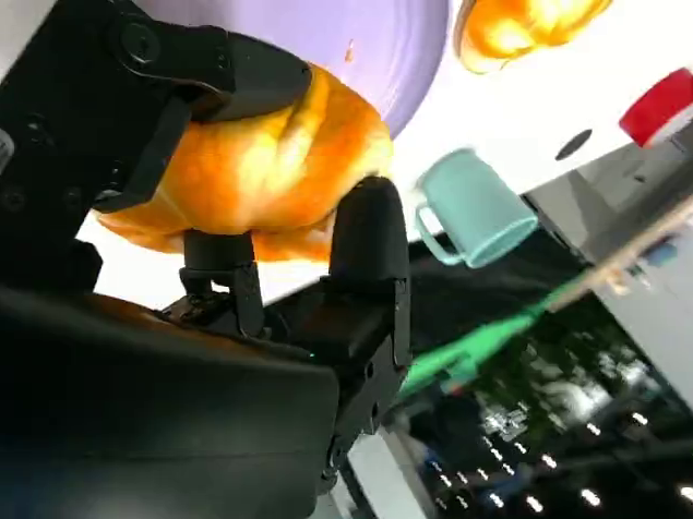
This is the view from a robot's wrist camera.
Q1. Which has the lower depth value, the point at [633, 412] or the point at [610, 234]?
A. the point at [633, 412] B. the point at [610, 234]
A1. B. the point at [610, 234]

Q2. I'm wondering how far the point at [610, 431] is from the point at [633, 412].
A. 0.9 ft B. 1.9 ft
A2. A. 0.9 ft

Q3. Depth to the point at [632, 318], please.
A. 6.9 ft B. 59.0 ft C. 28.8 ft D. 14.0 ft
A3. A. 6.9 ft

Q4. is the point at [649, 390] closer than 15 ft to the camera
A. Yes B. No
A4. A. Yes

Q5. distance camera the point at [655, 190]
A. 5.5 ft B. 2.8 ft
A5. A. 5.5 ft

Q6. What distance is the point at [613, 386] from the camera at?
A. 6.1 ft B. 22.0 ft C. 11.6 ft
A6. C. 11.6 ft

